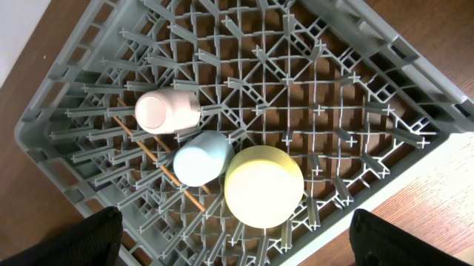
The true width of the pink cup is 6 centimetres.
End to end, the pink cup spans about 9 centimetres.
